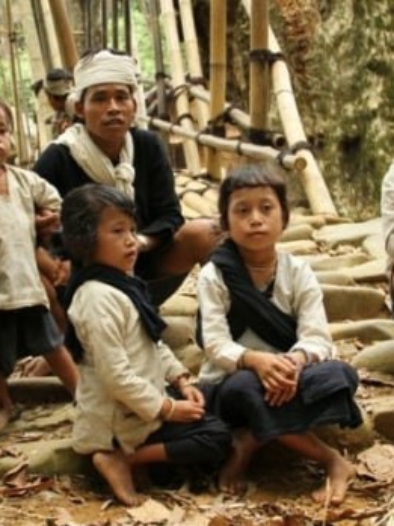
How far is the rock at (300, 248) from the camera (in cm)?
544.7
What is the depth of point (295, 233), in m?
5.79
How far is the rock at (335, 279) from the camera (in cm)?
455.5
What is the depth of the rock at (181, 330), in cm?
403.1
